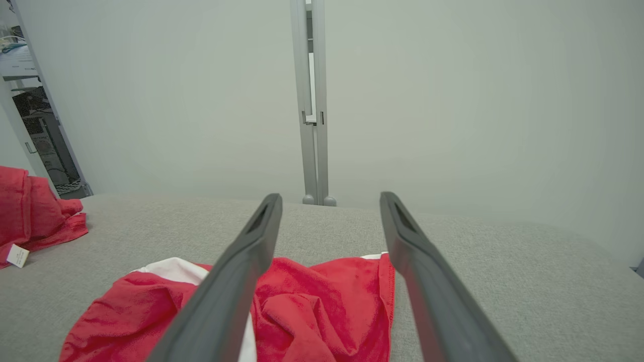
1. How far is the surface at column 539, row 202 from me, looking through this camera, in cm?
63.8 centimeters
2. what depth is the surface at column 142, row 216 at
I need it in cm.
44.8 centimeters
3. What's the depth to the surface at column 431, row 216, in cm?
43.1 centimeters
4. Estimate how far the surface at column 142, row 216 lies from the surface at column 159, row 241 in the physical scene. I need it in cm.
11.6 centimeters
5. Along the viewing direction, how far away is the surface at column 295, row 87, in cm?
66.7 centimeters
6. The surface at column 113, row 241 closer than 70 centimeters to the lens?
yes
